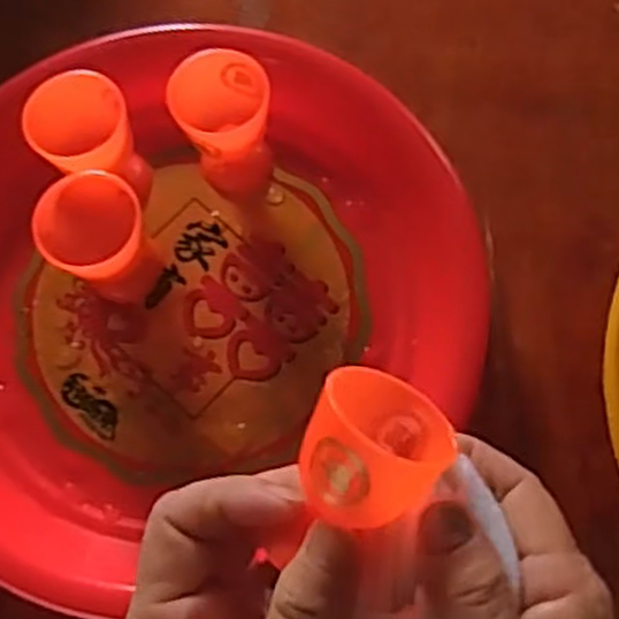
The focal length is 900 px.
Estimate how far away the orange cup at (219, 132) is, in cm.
40.4
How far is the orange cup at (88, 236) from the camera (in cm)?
38.0
